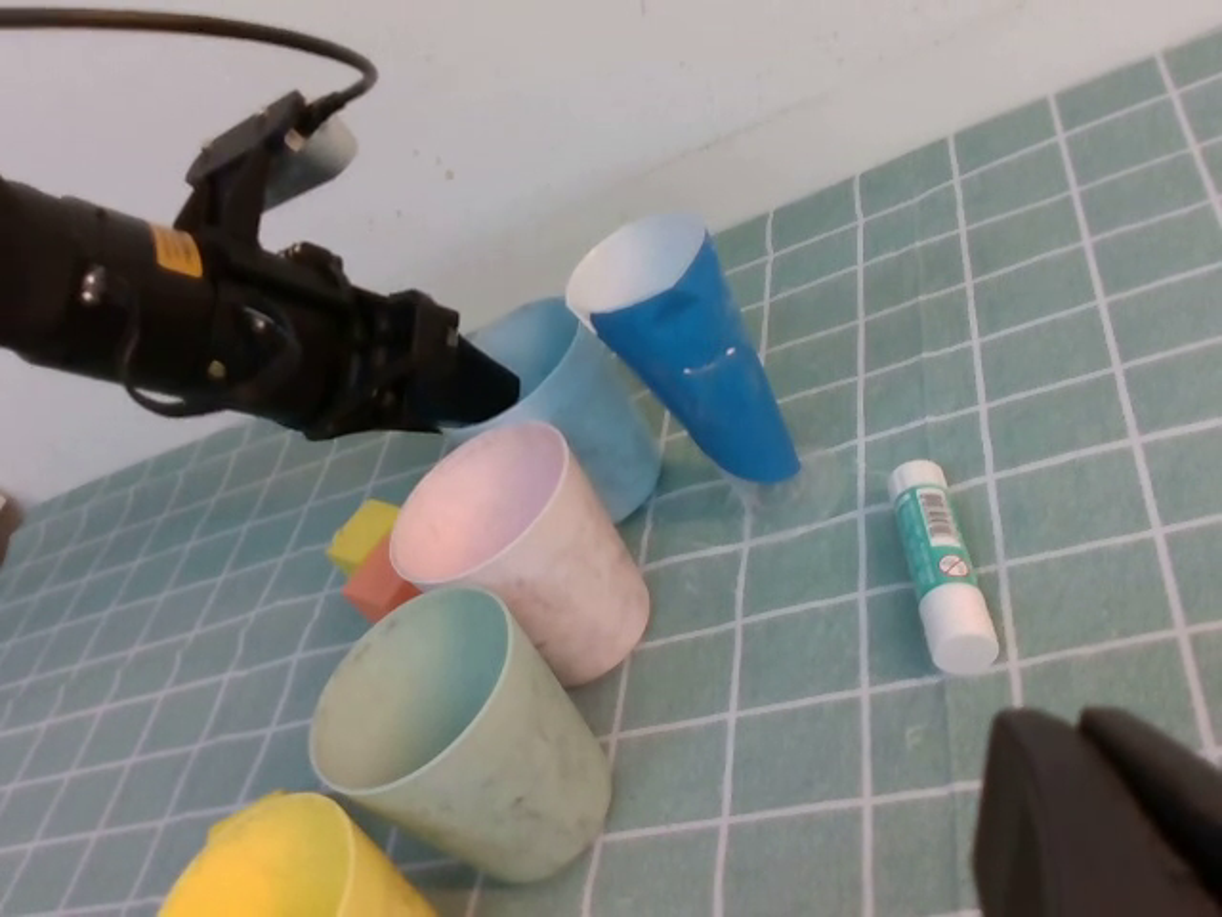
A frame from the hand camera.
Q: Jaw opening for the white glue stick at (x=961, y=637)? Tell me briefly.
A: 1.9 cm or so.
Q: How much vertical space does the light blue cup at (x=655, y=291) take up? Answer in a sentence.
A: I'd say 12.5 cm.
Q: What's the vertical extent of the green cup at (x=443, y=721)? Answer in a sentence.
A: I'd say 8.5 cm.
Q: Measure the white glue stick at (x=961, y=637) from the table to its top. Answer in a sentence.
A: I'd say 2.0 cm.
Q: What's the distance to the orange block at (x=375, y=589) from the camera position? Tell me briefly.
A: Roughly 51.0 cm.
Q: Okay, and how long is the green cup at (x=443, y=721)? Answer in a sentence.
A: I make the green cup at (x=443, y=721) about 10.4 cm.
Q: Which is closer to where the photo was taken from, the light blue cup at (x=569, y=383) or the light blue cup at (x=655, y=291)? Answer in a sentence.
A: The light blue cup at (x=655, y=291) is in front.
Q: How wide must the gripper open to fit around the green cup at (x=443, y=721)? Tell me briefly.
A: About 7.1 cm.
